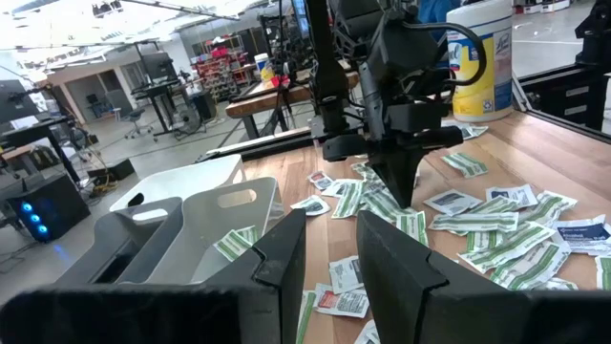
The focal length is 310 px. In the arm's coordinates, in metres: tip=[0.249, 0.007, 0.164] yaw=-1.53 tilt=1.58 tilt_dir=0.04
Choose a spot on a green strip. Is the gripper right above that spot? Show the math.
Green strip: at (541, 266)
Going straight down, the gripper lands: below the image
Error right in the image ≈ 0.167 m
Error up in the image ≈ 0.141 m
Image right, in the arm's axes = (cos(yaw), sin(yaw)) = (cos(-1.53), sin(-1.53)) = (0.041, -0.999)
Image up, in the arm's axes = (-sin(yaw), cos(yaw)) = (0.999, 0.041)
Move = error right × image right + error up × image up = 0.167 × (0.041, -0.999) + 0.141 × (0.999, 0.041) = (0.148, -0.161) m
Goal = tip + move = (0.249, 0.007) + (0.148, -0.161) = (0.397, -0.154) m
Length of the move = √(0.148² + (-0.161)²) = 0.219 m
Lined up (within 0.02 m)? 0.219 ≥ 0.02, so no
